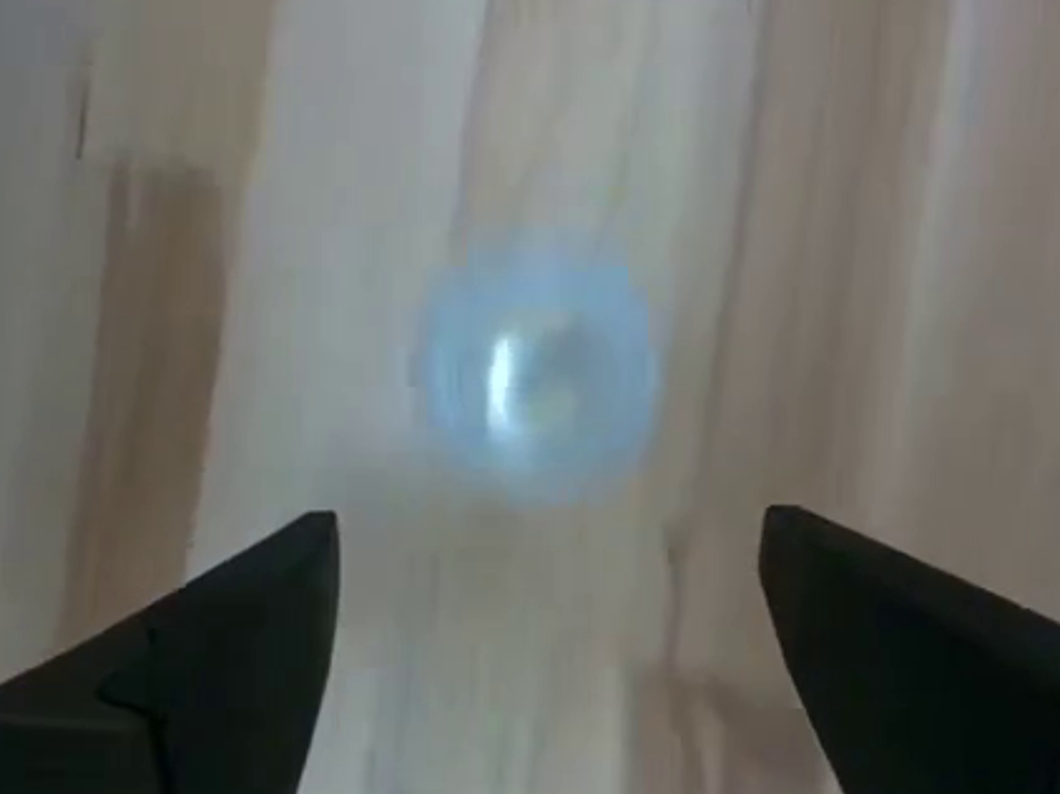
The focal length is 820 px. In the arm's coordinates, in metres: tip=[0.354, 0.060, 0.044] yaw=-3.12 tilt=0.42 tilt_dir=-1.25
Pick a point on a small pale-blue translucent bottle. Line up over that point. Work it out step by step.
Small pale-blue translucent bottle: at (538, 375)
Where the gripper would land: (561, 519)
Offset right in the image ≈ -0.001 m
Offset up in the image ≈ 0.022 m
Image right, in the arm's axes = (cos(yaw), sin(yaw)) = (cos(-3.12), sin(-3.12)) = (-1.000, -0.022)
Image up, in the arm's axes = (-sin(yaw), cos(yaw)) = (0.022, -1.000)
Move = offset right × image right + offset up × image up = -0.001 × (-1.000, -0.022) + 0.022 × (0.022, -1.000) = (0.001, -0.022) m
Target = tip + move = (0.354, 0.060) + (0.001, -0.022) = (0.355, 0.038) m
Distance to move = √(0.001² + (-0.022)²) = 0.022 m
Lined up already (within 0.02 m)? 0.022 ≥ 0.02, so no
